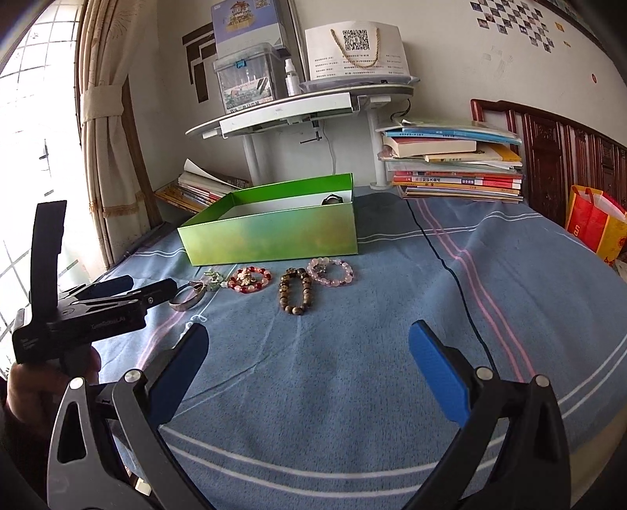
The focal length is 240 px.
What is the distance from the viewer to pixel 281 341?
20.9 centimetres

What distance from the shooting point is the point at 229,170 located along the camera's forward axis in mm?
718

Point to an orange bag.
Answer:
[596,224]

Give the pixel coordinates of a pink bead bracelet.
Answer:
[330,272]

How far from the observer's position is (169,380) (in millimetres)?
66

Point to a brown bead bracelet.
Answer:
(297, 289)

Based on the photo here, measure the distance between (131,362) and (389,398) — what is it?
259 millimetres

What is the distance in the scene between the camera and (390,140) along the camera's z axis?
17.23 inches

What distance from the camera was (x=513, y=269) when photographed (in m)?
0.216

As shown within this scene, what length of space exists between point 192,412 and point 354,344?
147 mm

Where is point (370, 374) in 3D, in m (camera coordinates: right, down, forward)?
(0.045, 0.089, 0.160)

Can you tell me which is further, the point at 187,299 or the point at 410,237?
the point at 410,237

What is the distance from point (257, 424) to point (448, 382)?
0.441ft

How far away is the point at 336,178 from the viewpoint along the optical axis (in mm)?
465

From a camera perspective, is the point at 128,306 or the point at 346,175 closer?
the point at 128,306

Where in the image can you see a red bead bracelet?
(250, 279)

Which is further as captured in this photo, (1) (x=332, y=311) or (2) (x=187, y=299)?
(2) (x=187, y=299)

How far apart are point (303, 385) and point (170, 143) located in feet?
2.755

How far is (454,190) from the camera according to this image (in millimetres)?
417

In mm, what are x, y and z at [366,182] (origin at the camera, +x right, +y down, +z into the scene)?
(167, -214, 674)

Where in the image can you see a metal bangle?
[187,300]

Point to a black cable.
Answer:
(459, 287)

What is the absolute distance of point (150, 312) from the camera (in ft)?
0.908
